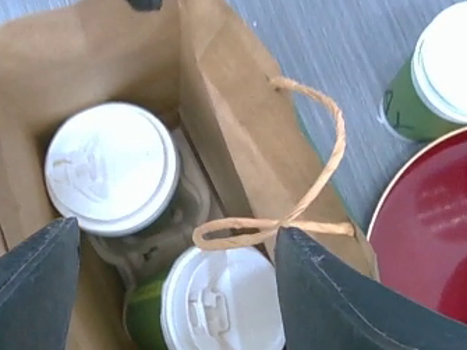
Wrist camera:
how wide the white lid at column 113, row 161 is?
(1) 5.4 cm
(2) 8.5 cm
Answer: 2
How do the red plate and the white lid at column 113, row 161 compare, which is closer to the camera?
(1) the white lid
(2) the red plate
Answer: 1
